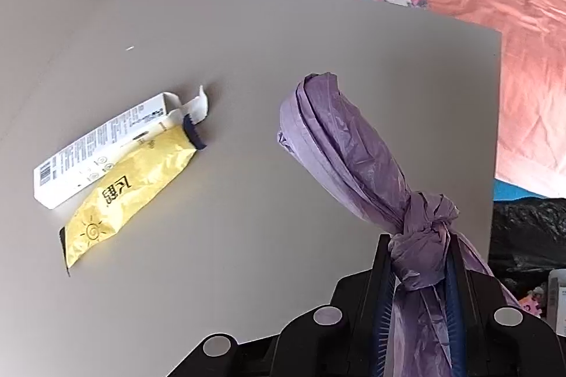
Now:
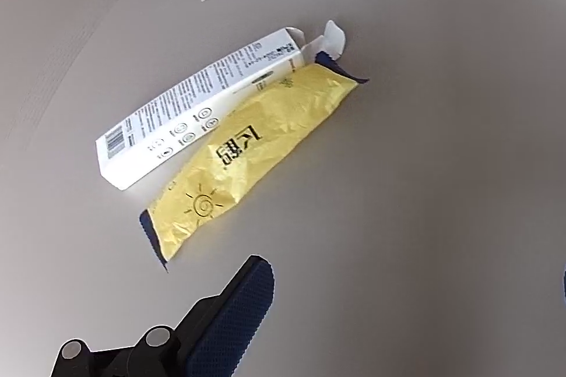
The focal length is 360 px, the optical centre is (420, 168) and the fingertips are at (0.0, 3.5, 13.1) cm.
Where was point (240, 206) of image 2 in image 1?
[119, 234]
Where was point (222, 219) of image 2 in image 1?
[106, 243]
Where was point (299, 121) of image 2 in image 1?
[156, 176]
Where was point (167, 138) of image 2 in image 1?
[77, 175]
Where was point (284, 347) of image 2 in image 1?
[138, 347]
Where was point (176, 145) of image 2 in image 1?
[84, 181]
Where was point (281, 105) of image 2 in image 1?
[145, 163]
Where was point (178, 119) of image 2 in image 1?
[84, 162]
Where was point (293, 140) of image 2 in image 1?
[153, 190]
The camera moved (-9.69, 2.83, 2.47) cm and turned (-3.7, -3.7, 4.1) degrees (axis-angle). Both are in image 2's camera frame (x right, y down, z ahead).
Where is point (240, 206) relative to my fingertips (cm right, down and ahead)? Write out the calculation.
In image 1: (119, 234)
Lens distortion: too large to triangulate
Estimated depth ~ 16.8 cm
Right of the camera ~ -9.3 cm
Down from the camera ~ 2.0 cm
Offset = (right, down, depth) - fingertips = (-9.3, 2.0, 16.8) - (0.0, 3.5, 13.1) = (-9.3, -1.5, 3.7) cm
Between the fingers? no
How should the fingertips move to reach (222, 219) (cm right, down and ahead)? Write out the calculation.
In image 1: (106, 243)
Lens distortion: too large to triangulate
Estimated depth ~ 16.4 cm
Right of the camera ~ -10.2 cm
Down from the camera ~ 2.7 cm
Offset = (right, down, depth) - fingertips = (-10.2, 2.7, 16.4) - (0.0, 3.5, 13.1) = (-10.2, -0.8, 3.3) cm
Between the fingers? no
